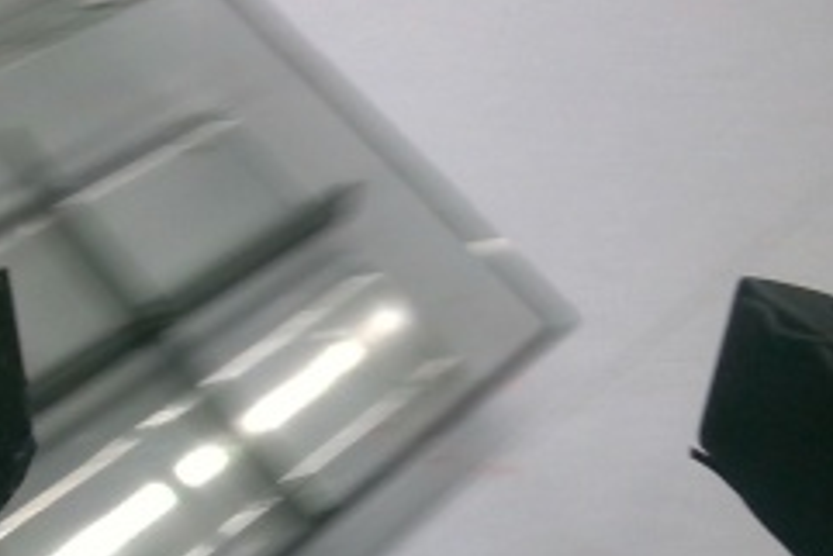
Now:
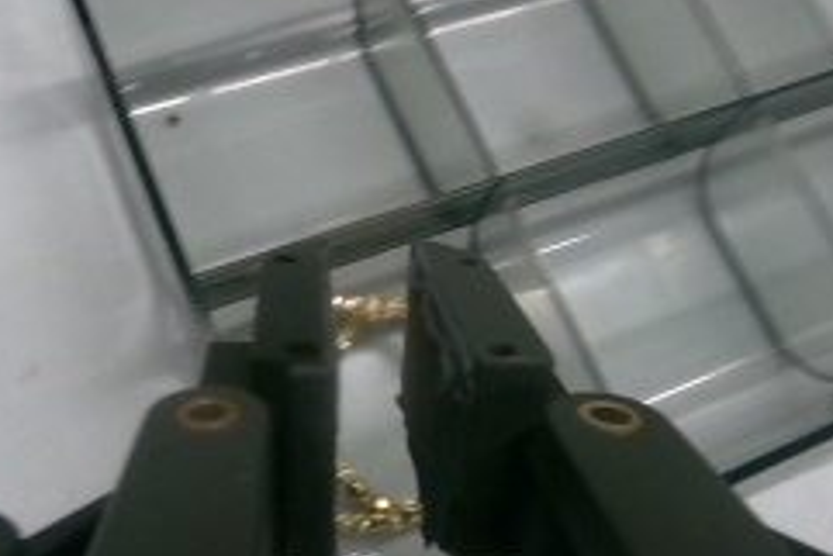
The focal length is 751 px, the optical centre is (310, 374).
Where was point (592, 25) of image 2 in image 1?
[54, 249]
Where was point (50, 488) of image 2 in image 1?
out of view
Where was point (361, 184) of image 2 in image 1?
out of view
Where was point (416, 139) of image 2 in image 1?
out of view
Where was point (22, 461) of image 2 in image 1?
out of view
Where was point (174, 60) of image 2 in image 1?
out of view
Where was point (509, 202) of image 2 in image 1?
out of view
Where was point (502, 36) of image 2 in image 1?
out of view
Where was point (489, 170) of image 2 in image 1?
out of view
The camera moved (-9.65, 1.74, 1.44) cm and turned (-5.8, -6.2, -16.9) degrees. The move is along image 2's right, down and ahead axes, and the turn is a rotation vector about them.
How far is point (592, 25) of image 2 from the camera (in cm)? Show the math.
Same point in image 1: (54, 249)
Lens distortion: small
Corrected for the turn = (54, 249) rotated by (5.8, 6.2, 16.9) degrees = (193, 117)
Parallax in x = 193 - 592 = -399 px
Pixels from centre = 193 - 310 = -117 px
Depth = (focal length * move right - pixels from centre * move ahead) / parallax = (751 * (-9.65) - (-117) * 1.44) / (-399) = (-7247.15 - (-168.48)) / (-399) = -7078.67 / (-399) = 17.7 cm
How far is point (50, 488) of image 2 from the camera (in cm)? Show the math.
Same point in image 1: out of view, so can't triangulate
Depth: about 13.6 cm
